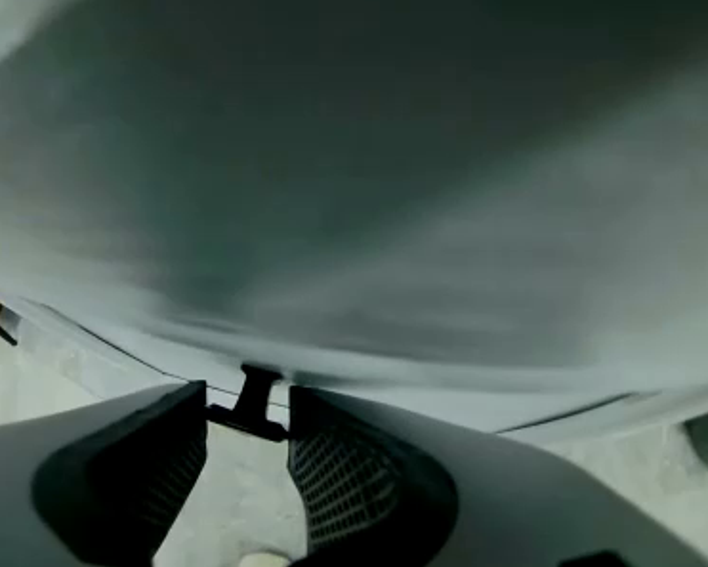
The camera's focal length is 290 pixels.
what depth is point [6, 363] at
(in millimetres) 541
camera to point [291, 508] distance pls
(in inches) 19.7
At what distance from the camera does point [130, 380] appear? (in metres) 0.587
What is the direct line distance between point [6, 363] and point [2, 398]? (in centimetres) 13.7
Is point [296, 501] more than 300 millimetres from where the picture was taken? yes
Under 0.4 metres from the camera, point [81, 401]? no
